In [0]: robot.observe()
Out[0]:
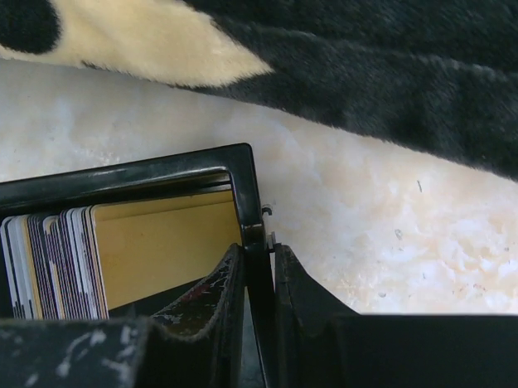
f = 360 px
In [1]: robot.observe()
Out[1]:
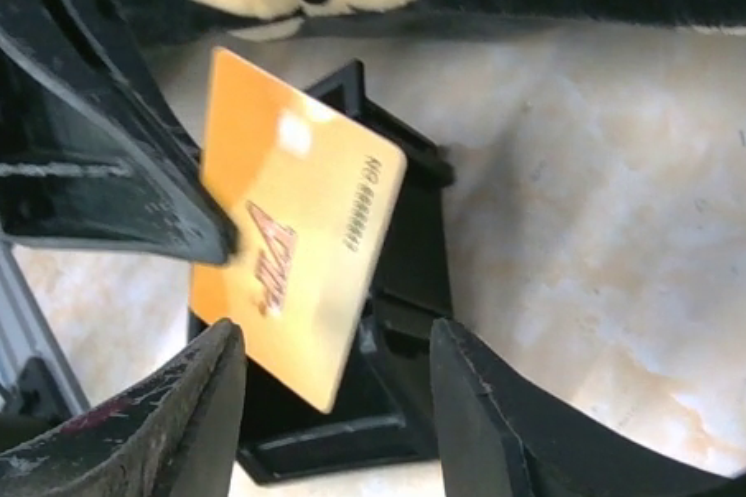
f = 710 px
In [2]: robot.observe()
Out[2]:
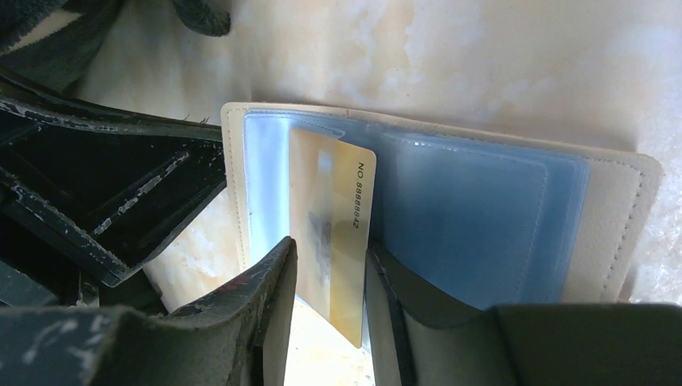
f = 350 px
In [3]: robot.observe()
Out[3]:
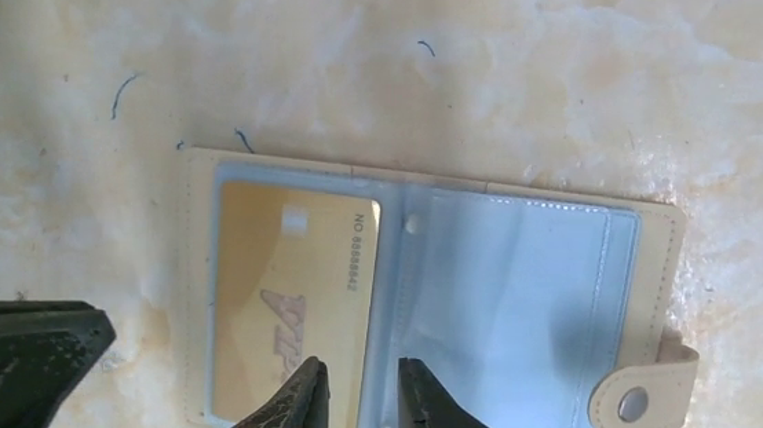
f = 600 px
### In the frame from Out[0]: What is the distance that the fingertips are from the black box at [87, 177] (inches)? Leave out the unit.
2.9

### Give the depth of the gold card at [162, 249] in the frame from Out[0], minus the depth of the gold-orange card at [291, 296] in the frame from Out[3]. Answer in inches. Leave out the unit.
-2.1

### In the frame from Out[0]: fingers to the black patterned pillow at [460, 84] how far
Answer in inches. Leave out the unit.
3.6

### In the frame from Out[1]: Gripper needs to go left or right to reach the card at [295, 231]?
left

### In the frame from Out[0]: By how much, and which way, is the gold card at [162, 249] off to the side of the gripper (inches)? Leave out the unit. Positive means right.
-1.7

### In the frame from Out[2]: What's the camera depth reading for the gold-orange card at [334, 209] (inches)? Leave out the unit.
5.2

